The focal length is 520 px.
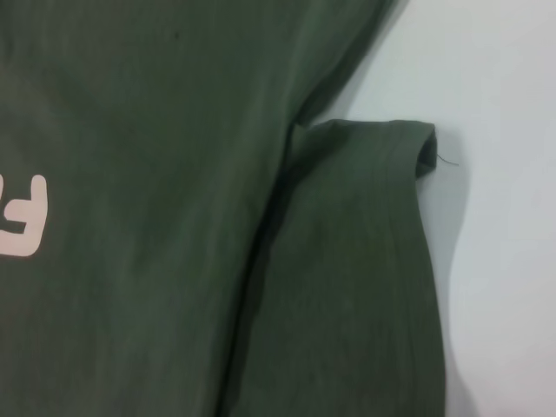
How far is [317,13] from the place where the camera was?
29.4 centimetres

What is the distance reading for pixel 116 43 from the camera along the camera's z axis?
1.083 feet

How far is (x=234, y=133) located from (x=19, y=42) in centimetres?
17.9

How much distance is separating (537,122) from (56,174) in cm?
26.0

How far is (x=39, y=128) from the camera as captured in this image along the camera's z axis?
1.069 feet

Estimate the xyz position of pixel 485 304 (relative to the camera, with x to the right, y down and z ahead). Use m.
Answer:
(0.088, 0.041, 0.231)

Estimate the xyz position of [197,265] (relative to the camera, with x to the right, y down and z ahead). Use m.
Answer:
(-0.043, 0.027, 0.263)

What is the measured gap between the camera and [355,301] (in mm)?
242

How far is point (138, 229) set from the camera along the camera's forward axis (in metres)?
0.284

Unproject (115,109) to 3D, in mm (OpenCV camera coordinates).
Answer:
(-99, -61, 314)

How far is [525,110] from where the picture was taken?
25.2 centimetres

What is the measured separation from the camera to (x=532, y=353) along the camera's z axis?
22.0 centimetres

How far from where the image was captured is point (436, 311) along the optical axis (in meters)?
0.234

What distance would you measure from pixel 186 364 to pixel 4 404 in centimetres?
10.8

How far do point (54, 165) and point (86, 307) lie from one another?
9.1cm

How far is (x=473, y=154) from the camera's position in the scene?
252mm

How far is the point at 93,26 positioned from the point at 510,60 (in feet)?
0.820

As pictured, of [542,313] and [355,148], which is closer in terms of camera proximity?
[542,313]

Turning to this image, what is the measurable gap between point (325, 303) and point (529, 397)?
92 mm

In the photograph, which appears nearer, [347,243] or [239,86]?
[347,243]

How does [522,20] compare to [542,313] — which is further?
[522,20]
